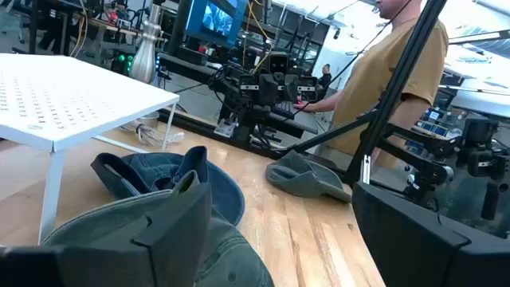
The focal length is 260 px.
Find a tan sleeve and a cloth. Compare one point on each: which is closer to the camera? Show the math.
Tan sleeve: at (424, 80), depth ≈ 75.6 cm
Cloth: at (374, 67), depth ≈ 85.2 cm
Compare the depths: 75.6 < 85.2
Closer to the camera: tan sleeve
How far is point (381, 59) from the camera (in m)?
0.834
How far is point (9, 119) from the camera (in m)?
0.208
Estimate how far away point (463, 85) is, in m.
4.309
